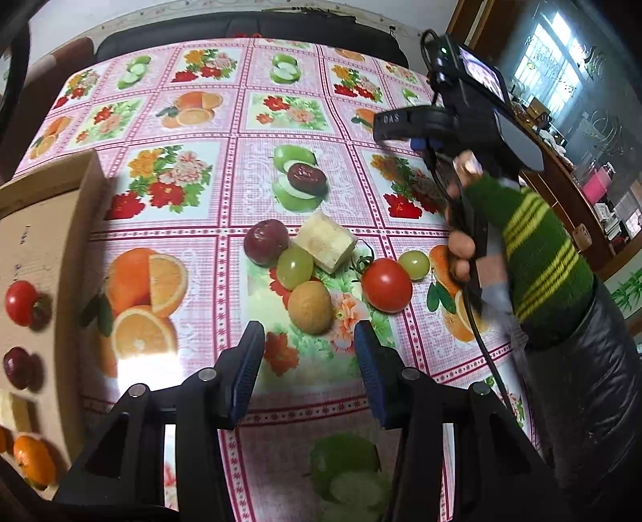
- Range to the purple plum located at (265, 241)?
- 0.143 metres
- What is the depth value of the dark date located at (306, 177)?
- 0.187 metres
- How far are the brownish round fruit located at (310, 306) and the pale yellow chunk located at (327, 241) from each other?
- 0.041 metres
